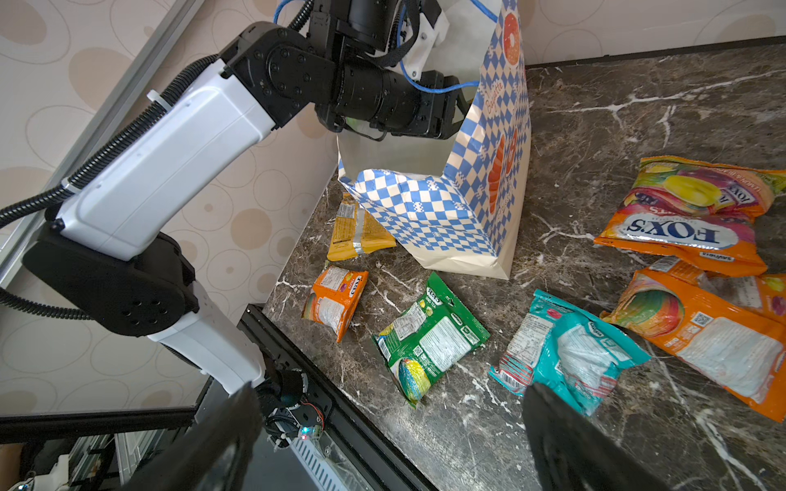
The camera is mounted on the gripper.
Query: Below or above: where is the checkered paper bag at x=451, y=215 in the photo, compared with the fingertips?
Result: above
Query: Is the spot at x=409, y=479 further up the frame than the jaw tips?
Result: no
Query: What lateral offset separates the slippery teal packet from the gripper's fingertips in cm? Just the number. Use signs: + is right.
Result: 21.4
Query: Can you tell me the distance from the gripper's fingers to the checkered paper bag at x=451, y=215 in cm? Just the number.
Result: 21.5
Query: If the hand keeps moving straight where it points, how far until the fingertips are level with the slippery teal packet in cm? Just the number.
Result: 18.3
